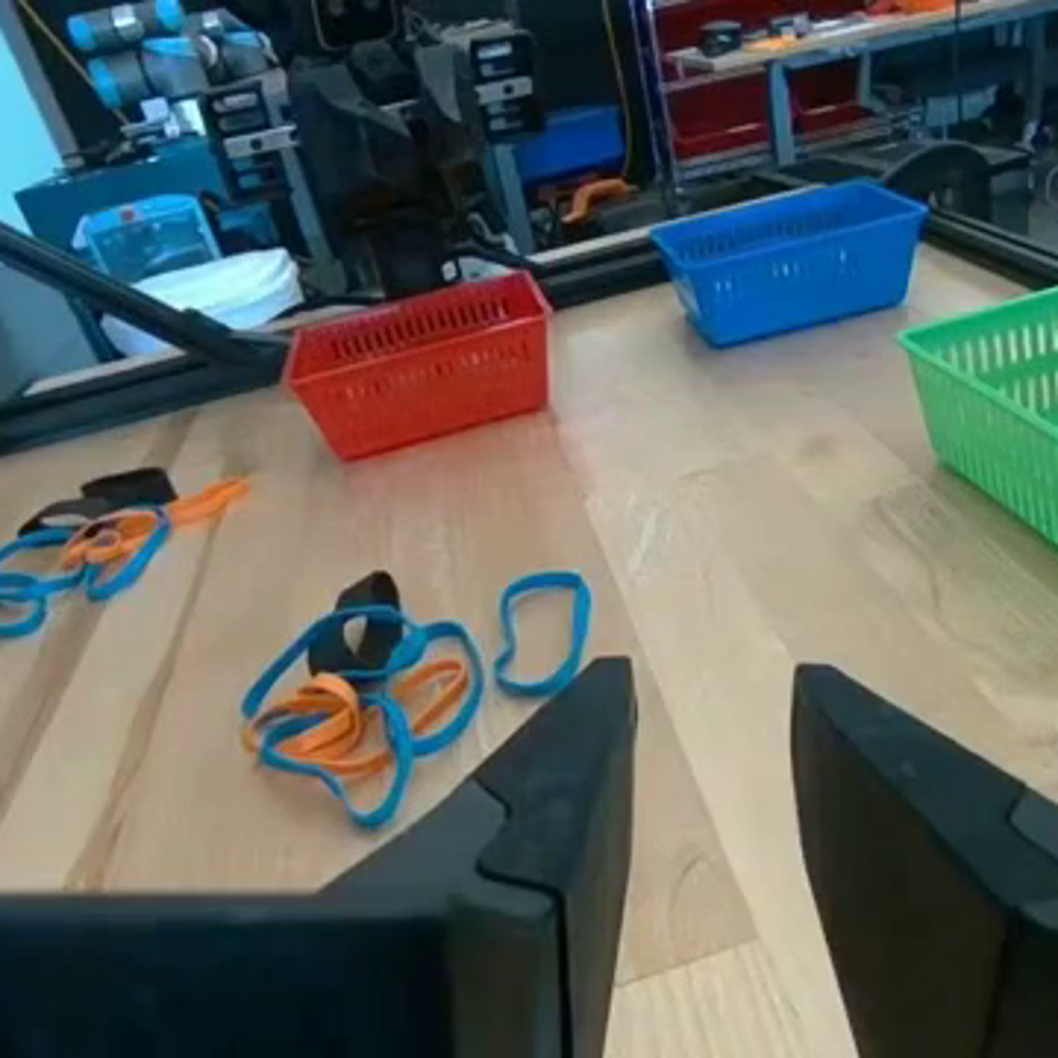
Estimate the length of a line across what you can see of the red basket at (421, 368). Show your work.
True size ≈ 13.8 cm
Edge pixels: (300, 401), (544, 335)
Size in pixels = √((544 - 300)² + (401 - 335)²) = 253 px
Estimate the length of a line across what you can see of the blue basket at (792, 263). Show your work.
True size ≈ 14.9 cm
Edge pixels: (676, 290), (918, 231)
Size in pixels = √((918 - 676)² + (290 - 231)²) = 249 px
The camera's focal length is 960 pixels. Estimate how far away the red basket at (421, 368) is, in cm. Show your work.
Depth = focal length · true size / size in pixels = 960 · 13.8 / 253 = 52.4 cm
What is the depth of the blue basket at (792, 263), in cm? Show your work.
Depth = focal length · true size / size in pixels = 960 · 14.9 / 249 = 57.4 cm
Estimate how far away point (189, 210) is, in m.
2.52
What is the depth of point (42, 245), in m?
0.64
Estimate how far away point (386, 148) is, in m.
0.46
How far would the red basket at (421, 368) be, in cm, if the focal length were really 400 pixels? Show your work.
Depth = focal length · true size / size in pixels = 400 · 13.8 / 253 = 21.8 cm
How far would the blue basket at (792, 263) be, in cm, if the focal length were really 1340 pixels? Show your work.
Depth = focal length · true size / size in pixels = 1340 · 14.9 / 249 = 80.2 cm
